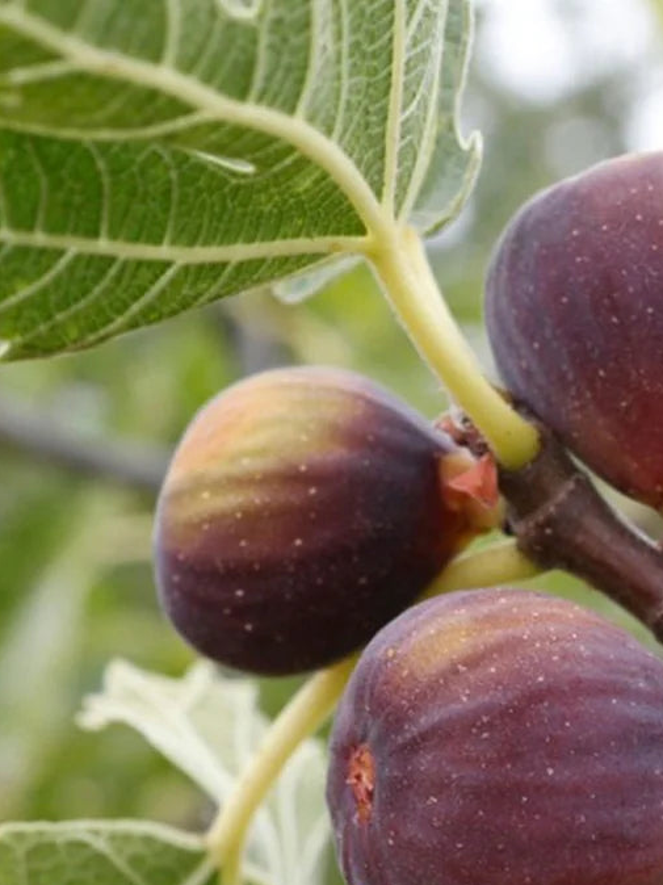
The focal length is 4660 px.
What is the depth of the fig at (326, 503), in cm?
51.9
